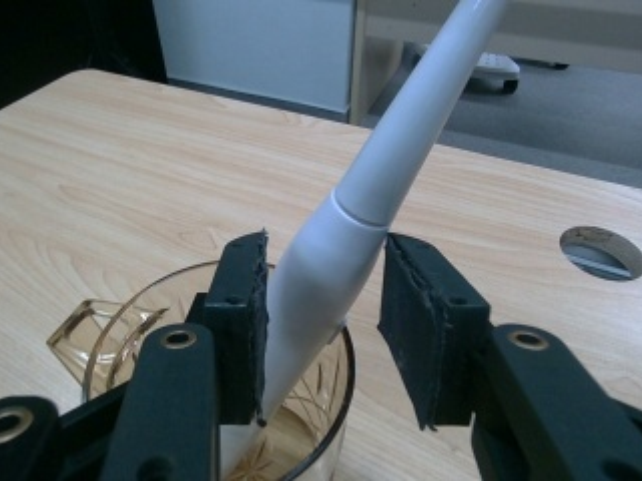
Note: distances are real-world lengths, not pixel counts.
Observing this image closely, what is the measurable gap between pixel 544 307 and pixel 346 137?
216 mm

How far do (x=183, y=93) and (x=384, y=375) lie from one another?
36.8cm

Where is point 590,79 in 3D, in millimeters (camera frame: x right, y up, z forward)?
(1099, 662, 1860)

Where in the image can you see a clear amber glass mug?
(297,435)

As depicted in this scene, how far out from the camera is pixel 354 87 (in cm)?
143.7

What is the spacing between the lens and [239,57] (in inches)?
57.90

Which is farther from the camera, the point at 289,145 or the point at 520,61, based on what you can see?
the point at 520,61

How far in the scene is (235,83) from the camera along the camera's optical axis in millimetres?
1545

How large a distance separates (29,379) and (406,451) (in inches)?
7.77

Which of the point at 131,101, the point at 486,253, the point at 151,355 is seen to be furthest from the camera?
the point at 131,101

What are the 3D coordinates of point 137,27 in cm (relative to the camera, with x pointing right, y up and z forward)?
(-57.0, 66.3, 130.4)

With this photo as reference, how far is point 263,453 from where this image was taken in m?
0.20

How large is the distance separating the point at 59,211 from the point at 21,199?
4.1cm

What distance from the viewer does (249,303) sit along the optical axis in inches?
2.90

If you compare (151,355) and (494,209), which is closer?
(151,355)

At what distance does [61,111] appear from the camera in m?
0.43

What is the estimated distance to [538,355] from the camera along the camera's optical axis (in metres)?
0.07

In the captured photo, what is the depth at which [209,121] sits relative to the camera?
0.41 metres
